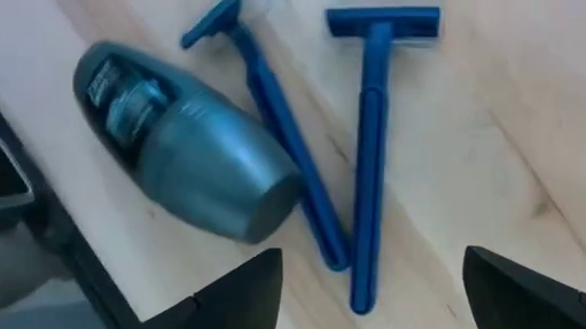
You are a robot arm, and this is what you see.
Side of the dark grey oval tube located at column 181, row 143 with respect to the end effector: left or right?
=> Left
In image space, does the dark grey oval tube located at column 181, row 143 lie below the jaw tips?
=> No
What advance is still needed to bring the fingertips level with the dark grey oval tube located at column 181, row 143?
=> 2.4cm
